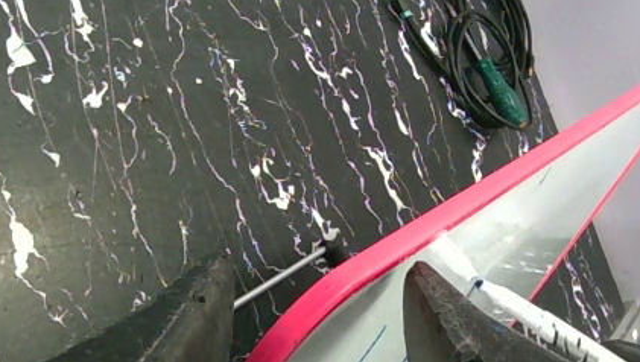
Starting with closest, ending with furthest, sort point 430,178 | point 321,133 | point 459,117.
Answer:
1. point 321,133
2. point 430,178
3. point 459,117

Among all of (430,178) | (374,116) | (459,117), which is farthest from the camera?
(459,117)

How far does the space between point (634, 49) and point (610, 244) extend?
0.266 metres

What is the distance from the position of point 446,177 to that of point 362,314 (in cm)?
51.1

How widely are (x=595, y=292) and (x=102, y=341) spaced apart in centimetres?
84.1

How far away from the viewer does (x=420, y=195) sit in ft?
1.997

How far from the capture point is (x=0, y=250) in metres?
0.332

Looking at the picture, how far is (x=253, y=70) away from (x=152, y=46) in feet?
0.283

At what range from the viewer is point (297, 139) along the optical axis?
509 millimetres

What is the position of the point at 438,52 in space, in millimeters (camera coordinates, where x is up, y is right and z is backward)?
(136, 127, -700)

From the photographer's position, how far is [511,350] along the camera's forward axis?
3.60 inches

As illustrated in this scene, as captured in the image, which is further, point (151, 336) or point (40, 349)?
point (40, 349)

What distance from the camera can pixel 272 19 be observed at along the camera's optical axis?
0.527 m

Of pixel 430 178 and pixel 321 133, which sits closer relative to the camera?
pixel 321 133

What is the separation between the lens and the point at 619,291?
91.3 centimetres

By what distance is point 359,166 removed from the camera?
555mm

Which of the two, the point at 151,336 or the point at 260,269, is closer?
the point at 151,336

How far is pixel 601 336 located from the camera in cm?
81.3

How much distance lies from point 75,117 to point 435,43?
0.431 metres

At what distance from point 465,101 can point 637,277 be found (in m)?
0.408

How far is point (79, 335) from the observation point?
1.143ft

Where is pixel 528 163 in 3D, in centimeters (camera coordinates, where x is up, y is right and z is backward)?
(0.5, 6.3, -19.9)

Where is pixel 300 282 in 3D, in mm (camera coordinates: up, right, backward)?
(-72, -14, -470)
